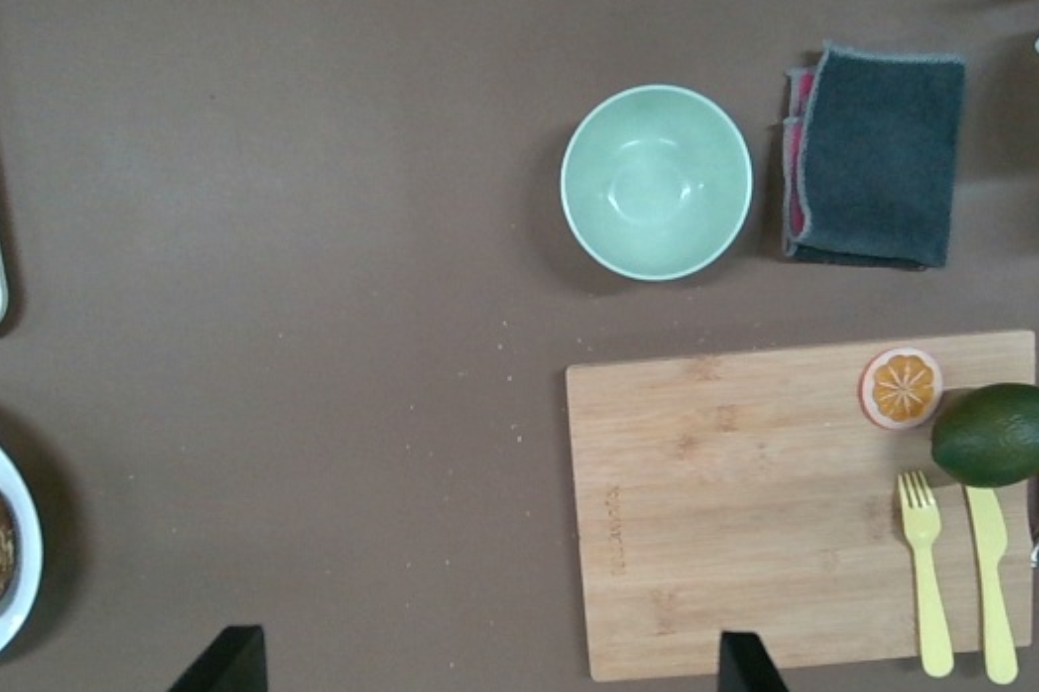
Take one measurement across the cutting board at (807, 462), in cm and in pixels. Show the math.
True size ≈ 23.8 cm
Endpoints: (798, 349), (824, 665)
Size in the image = √((824 − 798)² + (665 − 349)²) = 317 px
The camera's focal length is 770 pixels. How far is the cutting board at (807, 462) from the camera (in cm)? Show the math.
Depth = focal length × true size / size in the image = 770 × 23.8 / 317 = 57.8 cm
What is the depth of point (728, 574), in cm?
55.5
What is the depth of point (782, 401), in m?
0.54
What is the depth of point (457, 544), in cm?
56.5
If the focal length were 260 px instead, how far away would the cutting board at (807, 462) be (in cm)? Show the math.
Depth = focal length × true size / size in the image = 260 × 23.8 / 317 = 19.5 cm
